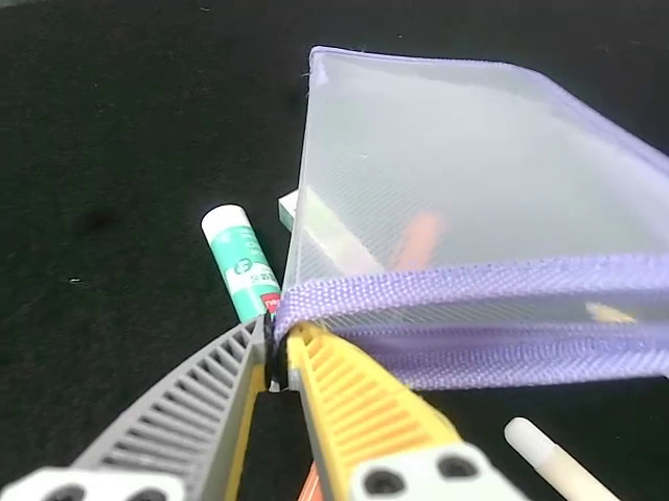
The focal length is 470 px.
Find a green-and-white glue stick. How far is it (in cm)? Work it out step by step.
Location: (249, 279)
Endpoints: (220, 270), (262, 252)
Apparent size = √((262 - 220)² + (270 - 252)²) = 46 px
Real size ≈ 1.9 cm
Depth = focal length · real size / apparent size = 470 · 1.9 / 46 = 19.4 cm
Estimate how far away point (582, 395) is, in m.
0.19
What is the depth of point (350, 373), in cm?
10.3
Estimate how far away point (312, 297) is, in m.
0.12
